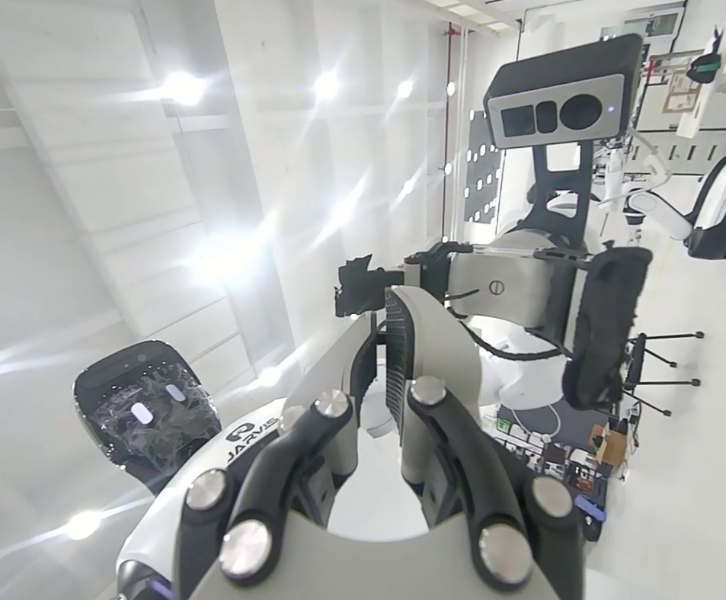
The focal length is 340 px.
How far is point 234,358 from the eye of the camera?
4.051 m

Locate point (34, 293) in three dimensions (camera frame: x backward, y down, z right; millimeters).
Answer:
(-2659, -38, -2434)

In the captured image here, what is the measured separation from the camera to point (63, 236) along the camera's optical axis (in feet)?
8.948

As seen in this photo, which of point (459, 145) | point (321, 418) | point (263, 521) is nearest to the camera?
point (263, 521)

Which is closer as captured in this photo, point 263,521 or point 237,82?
point 263,521

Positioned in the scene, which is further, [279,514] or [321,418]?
[321,418]

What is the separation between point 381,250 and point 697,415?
4.788 m

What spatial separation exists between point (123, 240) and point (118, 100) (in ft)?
3.149

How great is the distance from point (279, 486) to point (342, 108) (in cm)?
503.0

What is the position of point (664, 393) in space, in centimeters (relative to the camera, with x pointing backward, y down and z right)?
(-246.2, 71.5, 231.4)

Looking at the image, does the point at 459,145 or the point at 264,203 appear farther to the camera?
the point at 459,145

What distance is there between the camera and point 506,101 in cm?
20.1

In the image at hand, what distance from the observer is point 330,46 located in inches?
161.08

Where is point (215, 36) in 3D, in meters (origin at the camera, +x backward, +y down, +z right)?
(-2.989, -2.200, -1.230)

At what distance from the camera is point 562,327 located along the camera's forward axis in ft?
0.653

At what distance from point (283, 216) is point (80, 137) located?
1.896 metres

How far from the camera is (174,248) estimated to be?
306.7 centimetres

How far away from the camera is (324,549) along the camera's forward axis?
64mm

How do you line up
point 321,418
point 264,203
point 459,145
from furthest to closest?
point 459,145 > point 264,203 > point 321,418

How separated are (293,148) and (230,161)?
0.779 m

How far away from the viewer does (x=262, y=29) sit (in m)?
3.428

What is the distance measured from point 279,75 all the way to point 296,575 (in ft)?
14.314

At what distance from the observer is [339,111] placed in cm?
441.5
